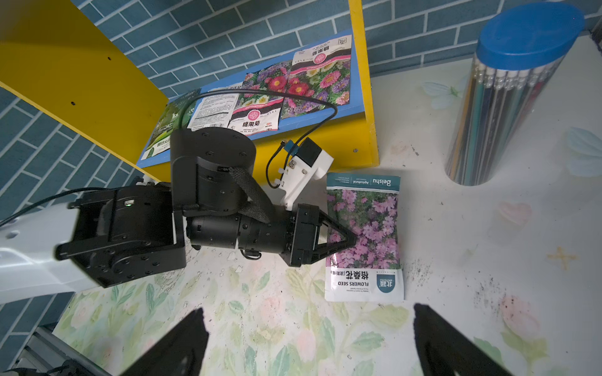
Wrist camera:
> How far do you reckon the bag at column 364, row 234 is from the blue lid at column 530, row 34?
24.7 cm or so.
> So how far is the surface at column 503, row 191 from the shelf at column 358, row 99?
About 25.2 cm apart.
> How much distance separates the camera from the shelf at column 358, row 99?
30.9 cm.
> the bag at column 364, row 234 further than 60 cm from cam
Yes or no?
no
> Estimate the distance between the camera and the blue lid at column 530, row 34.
Around 18.5 cm.
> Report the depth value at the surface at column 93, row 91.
About 40.7 cm.
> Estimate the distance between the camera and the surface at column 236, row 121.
Maybe 39.3 cm.
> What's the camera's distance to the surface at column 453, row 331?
The surface at column 453, row 331 sits about 7.3 cm away.
